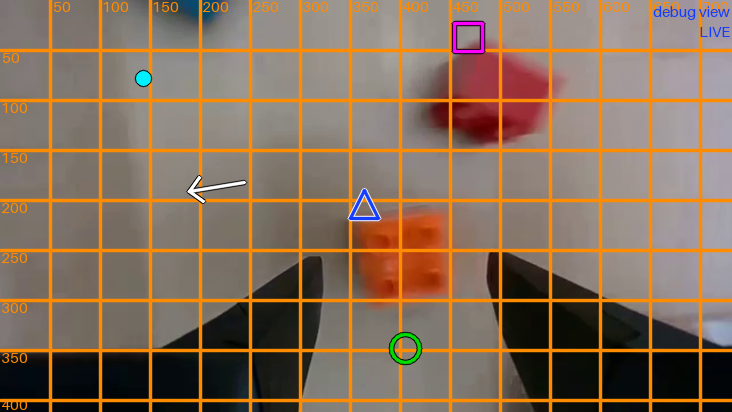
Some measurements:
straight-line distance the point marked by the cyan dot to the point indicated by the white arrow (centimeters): 4.3
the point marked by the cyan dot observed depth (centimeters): 13.1
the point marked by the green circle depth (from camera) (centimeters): 15.5
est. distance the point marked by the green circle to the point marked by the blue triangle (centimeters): 6.3
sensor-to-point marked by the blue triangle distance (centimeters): 14.6
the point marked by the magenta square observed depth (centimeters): 14.5
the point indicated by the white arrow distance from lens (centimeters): 13.7
